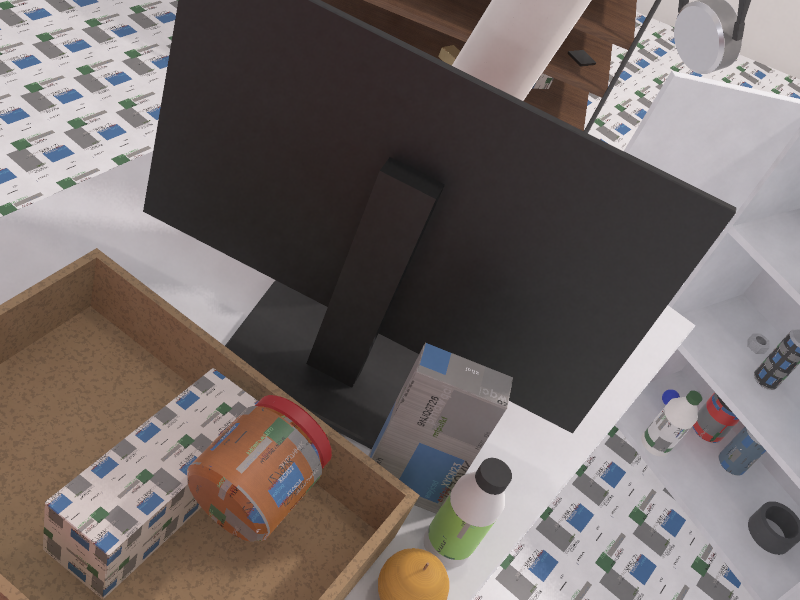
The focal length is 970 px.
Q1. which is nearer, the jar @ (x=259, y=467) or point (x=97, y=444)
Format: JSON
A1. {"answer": "jar @ (x=259, y=467)"}

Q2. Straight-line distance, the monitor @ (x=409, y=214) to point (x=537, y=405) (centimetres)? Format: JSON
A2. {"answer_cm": 25.6}

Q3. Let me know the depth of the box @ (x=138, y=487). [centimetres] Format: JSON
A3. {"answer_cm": 79.4}

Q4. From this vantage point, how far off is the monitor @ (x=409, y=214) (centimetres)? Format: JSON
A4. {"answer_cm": 85.9}

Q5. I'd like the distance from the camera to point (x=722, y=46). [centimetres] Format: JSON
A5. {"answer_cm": 110.8}

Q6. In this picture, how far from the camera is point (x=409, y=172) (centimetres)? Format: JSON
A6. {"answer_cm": 85.4}

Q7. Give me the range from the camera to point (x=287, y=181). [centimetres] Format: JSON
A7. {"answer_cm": 92.1}

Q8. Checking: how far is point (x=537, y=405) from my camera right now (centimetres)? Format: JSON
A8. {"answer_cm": 98.1}

